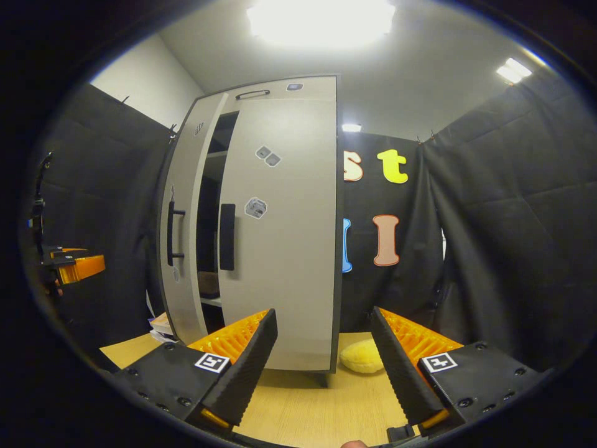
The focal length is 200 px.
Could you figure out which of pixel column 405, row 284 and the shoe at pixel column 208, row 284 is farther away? pixel column 405, row 284
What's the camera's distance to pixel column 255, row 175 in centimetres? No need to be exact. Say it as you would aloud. thirty-eight centimetres
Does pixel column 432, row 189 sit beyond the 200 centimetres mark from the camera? no
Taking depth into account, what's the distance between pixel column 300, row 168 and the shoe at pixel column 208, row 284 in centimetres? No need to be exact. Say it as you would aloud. forty-one centimetres
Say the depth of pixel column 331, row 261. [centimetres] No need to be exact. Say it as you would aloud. thirty-six centimetres
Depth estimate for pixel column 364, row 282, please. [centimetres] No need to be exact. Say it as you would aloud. ninety-nine centimetres
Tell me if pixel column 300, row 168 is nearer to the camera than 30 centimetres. no
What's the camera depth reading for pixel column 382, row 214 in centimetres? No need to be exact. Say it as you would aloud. one hundred four centimetres
